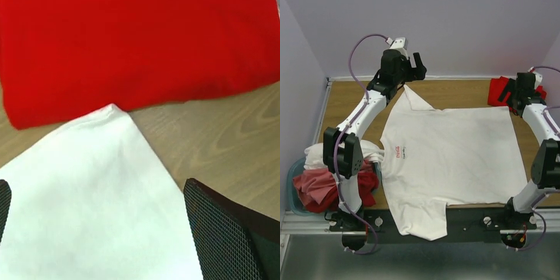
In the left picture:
[request] gripper to the red t-shirt at 128,30: go left or go right? Return JSON.
[reply] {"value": "right"}
[request] What's the forward offset of the red t-shirt at 128,30 from the fingertips along the tool axis? (Unit: millimetres) Return JSON.
[reply] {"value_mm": 163}
